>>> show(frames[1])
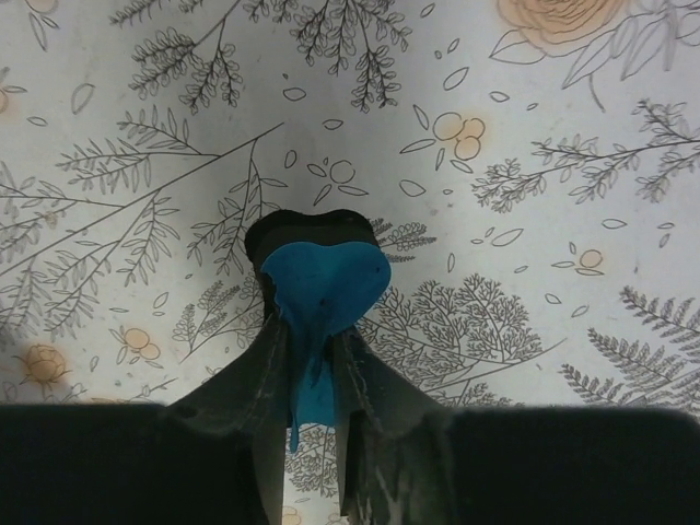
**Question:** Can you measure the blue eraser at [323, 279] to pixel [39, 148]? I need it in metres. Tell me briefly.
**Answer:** About 0.110 metres apart.

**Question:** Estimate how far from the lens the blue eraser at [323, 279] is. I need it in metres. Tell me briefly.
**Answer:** Approximately 0.125 metres.

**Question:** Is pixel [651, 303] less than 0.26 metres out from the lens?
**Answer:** yes

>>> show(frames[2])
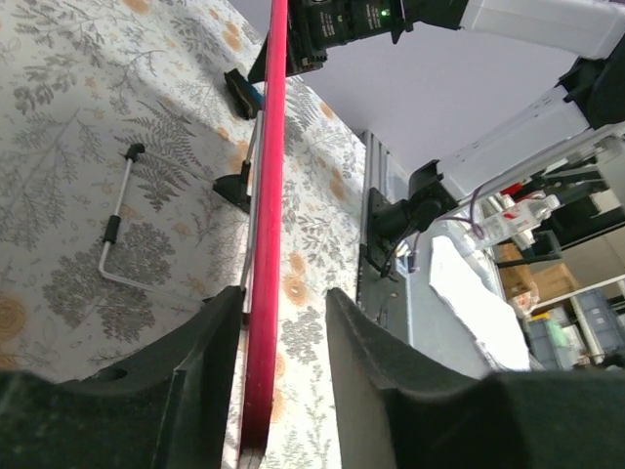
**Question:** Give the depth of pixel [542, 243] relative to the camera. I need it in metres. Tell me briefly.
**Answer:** 2.078 metres from the camera.

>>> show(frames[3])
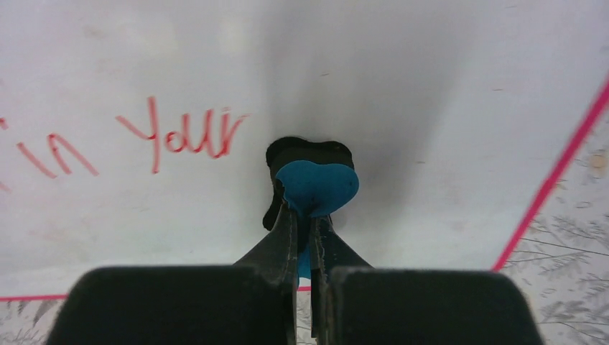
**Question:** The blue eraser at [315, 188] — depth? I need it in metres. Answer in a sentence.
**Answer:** I'd say 0.125 metres.

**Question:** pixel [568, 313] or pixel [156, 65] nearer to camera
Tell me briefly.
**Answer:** Pixel [156, 65], I think.

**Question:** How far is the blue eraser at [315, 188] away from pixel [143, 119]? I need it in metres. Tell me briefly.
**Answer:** 0.078 metres

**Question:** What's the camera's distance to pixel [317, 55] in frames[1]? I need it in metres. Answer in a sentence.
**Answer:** I'd say 0.144 metres.

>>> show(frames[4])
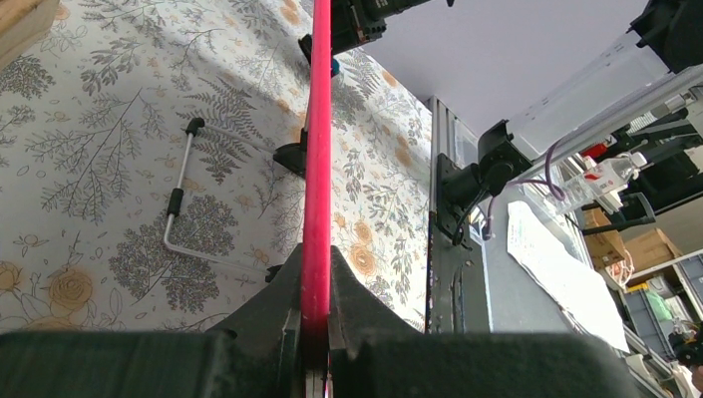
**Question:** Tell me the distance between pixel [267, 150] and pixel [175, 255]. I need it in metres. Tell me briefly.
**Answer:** Looks like 0.185 metres.

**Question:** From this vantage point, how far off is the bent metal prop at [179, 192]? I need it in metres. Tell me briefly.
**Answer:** Estimated at 0.374 metres.

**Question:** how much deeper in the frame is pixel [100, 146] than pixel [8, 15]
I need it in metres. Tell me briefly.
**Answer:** Roughly 0.058 metres farther from the camera.

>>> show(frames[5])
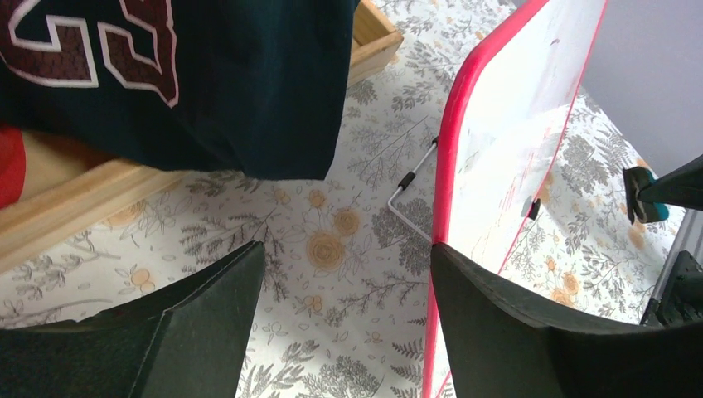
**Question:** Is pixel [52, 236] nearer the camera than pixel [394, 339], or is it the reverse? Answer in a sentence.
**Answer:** It's pixel [52, 236].

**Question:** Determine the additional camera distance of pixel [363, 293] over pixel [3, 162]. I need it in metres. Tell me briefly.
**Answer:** Something like 0.094 metres.

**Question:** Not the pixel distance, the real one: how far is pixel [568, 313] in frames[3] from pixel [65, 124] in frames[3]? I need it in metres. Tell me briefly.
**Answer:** Around 0.355 metres, point to point.

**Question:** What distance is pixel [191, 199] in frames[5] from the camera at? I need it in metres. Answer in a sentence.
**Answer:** That's 0.314 metres.

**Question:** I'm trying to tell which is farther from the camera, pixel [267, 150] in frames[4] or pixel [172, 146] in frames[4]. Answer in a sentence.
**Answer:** Pixel [267, 150] in frames[4] is the more distant one.

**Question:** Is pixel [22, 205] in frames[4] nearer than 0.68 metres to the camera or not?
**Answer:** yes

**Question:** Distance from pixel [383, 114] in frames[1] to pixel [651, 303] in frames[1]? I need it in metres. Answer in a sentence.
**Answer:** It's about 0.122 metres.

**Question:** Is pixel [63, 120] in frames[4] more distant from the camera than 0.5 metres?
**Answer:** no

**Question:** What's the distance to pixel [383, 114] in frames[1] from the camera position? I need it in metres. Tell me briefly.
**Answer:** Roughly 0.152 metres from the viewpoint.

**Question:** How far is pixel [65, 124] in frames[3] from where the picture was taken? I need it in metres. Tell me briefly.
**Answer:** Somewhere near 0.130 metres.

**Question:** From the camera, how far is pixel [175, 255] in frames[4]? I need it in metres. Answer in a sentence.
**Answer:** It's roughly 0.348 metres from the lens.

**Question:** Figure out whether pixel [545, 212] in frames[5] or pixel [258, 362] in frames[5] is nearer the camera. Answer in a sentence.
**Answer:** The closer one is pixel [258, 362] in frames[5].

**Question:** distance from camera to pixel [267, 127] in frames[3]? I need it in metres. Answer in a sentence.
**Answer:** That's 0.135 metres.

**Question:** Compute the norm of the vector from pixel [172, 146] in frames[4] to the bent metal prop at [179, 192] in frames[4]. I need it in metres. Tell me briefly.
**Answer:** Looks like 0.057 metres.

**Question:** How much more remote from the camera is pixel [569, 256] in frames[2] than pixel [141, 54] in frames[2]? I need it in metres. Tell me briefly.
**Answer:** Close to 3.781 metres.

